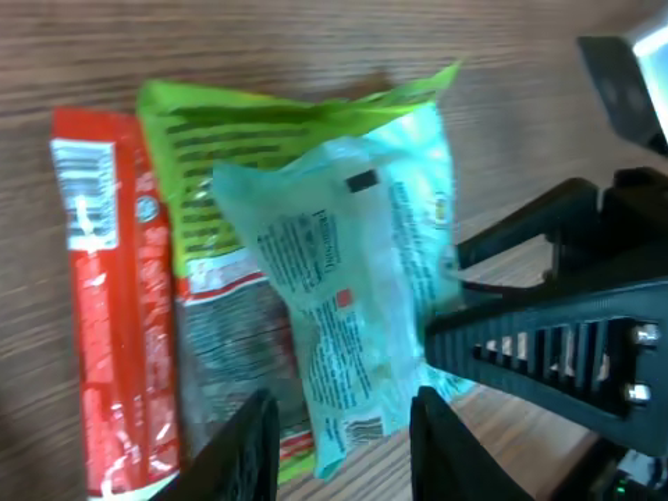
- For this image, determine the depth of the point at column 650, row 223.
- About 142mm
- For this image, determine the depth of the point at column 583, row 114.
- About 329mm
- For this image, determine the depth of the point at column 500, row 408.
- About 311mm
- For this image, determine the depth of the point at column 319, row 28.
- About 188mm
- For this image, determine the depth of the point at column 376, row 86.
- About 209mm
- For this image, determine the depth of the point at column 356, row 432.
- About 162mm
